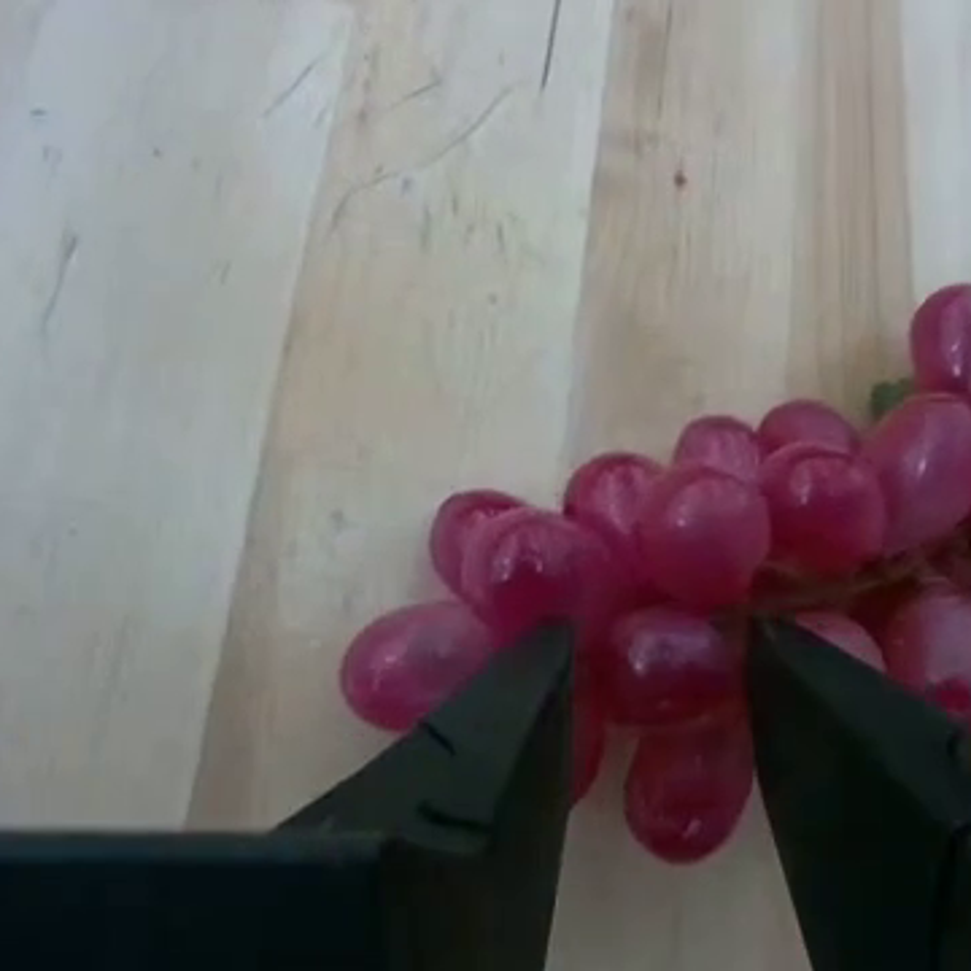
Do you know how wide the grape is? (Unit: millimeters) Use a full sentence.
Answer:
The span of the grape from edge to edge is 16 mm.
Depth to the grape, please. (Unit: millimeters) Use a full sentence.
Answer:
In this image, the depth of the grape is roughly 105 mm.
